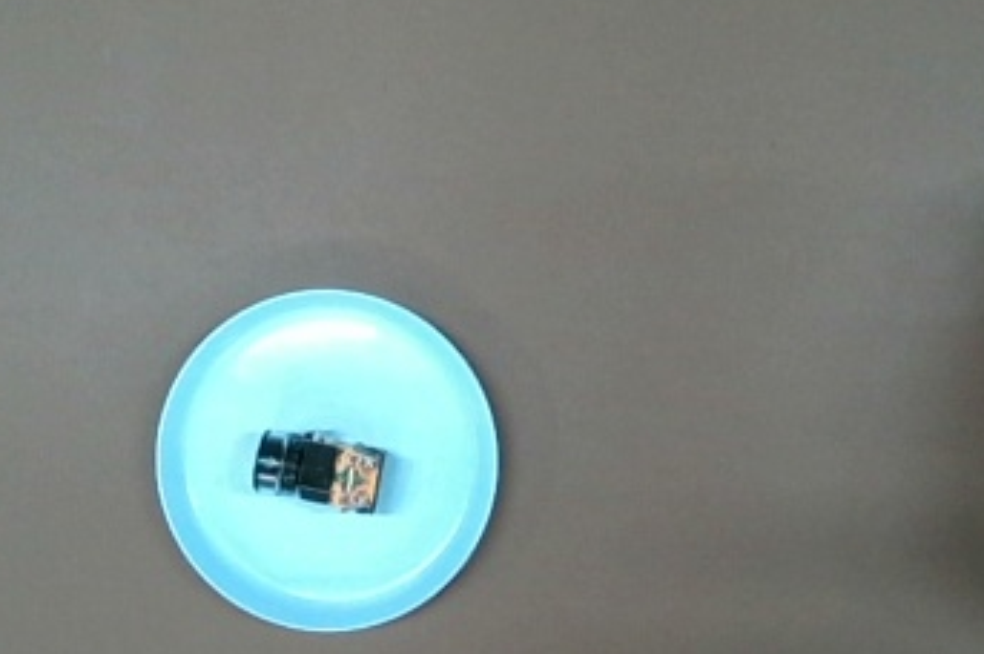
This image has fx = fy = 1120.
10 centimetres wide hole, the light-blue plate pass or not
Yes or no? No
